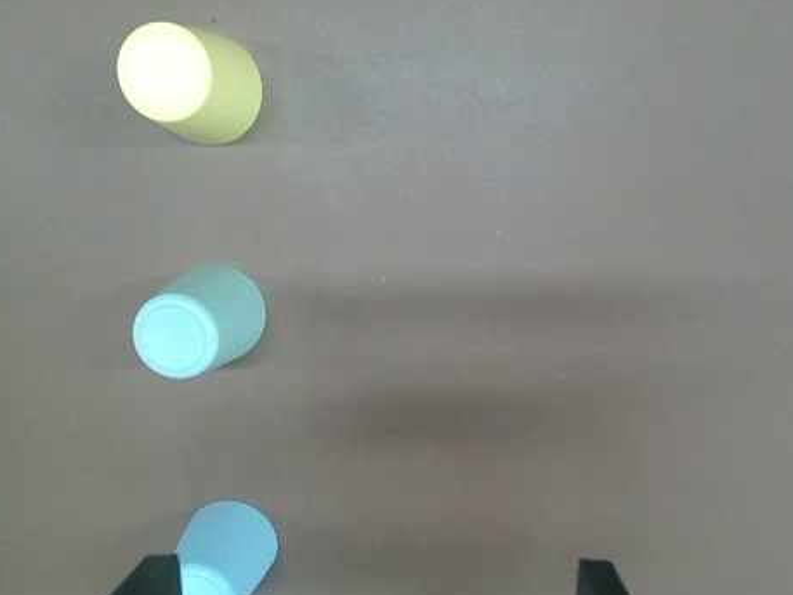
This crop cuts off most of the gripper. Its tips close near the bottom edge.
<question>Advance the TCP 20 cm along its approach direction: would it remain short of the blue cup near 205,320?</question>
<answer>Yes</answer>
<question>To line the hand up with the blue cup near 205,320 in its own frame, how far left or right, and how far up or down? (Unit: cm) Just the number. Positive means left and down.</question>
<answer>(12.9, -3.6)</answer>
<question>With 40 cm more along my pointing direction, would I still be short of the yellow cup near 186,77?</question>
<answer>No</answer>
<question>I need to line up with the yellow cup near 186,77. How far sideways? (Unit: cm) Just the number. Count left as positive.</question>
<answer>12.9</answer>
